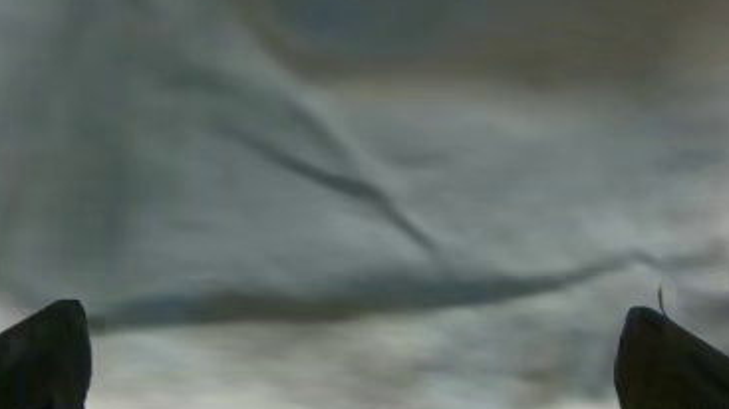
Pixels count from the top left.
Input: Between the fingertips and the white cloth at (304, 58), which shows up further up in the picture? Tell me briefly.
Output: In the picture, the white cloth at (304, 58) appears further up.
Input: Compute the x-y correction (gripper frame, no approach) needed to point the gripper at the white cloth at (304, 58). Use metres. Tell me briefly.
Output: Move 0.011 meters to the left and 0.025 meters up.
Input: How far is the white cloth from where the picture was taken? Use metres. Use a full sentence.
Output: The white cloth lies at roughly 0.141 meters from the camera.
